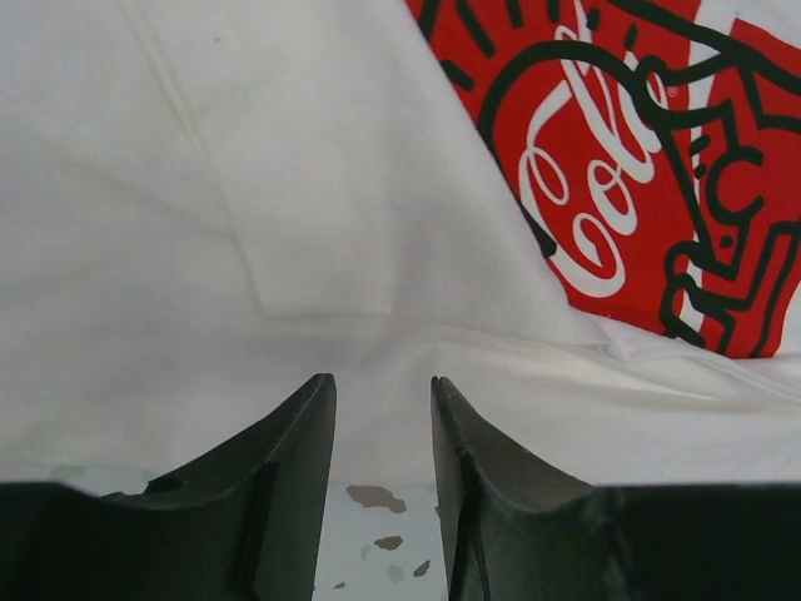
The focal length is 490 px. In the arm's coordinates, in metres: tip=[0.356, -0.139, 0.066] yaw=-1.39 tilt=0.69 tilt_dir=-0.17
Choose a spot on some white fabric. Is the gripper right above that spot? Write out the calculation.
White fabric: pixel (254, 193)
Going straight down, the gripper lands at: (349, 337)
Offset right in the image ≈ -0.034 m
Offset up in the image ≈ 0.057 m
Image right, in the arm's axes = (cos(yaw), sin(yaw)) = (cos(-1.39), sin(-1.39)) = (0.180, -0.984)
Image up, in the arm's axes = (-sin(yaw), cos(yaw)) = (0.984, 0.180)
Move = offset right × image right + offset up × image up = -0.034 × (0.180, -0.984) + 0.057 × (0.984, 0.180) = (0.050, 0.044) m
Goal = tip + move = (0.356, -0.139) + (0.050, 0.044) = (0.406, -0.095) m
Length of the move = √(0.050² + 0.044²) = 0.067 m
Lined up (within 0.02 m)? 0.067 ≥ 0.02, so no
